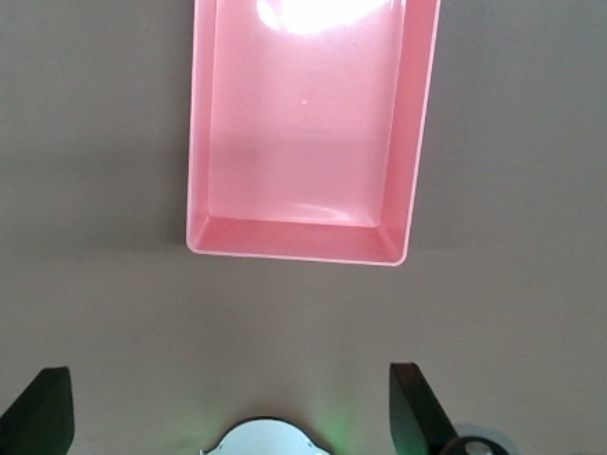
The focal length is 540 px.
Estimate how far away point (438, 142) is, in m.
0.655
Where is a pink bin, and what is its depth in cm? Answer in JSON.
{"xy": [314, 38], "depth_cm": 62.9}
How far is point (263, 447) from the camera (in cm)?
71.8
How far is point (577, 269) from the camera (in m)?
0.693
